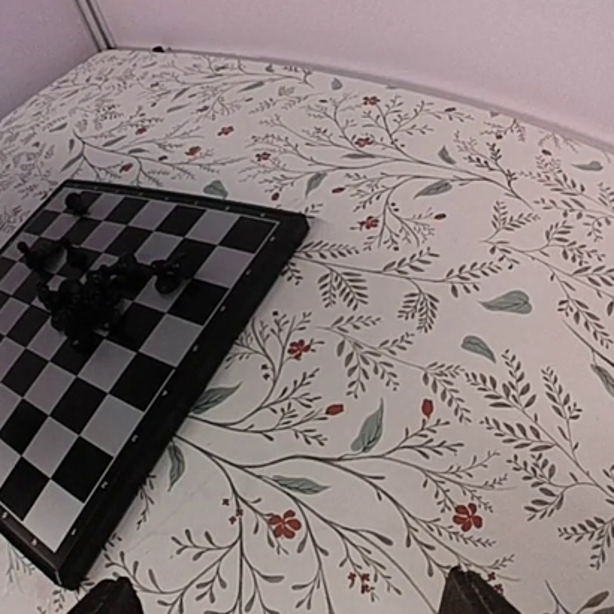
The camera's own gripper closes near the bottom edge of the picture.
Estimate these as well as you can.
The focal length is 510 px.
In the approach direction, what's the distance between the fingertips and the chessboard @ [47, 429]? Answer: 7.1 inches.
For alignment with the chessboard, what lateral step should the arm take? Answer: Left: 5.7 inches.
